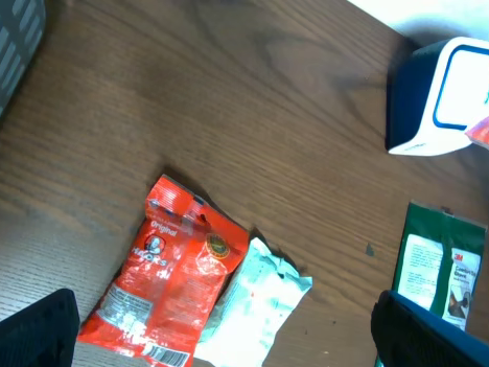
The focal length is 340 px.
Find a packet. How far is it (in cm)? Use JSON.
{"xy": [147, 320], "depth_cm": 29.7}
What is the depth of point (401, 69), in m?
0.40
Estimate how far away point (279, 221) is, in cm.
37.5
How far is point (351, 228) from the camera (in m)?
0.41
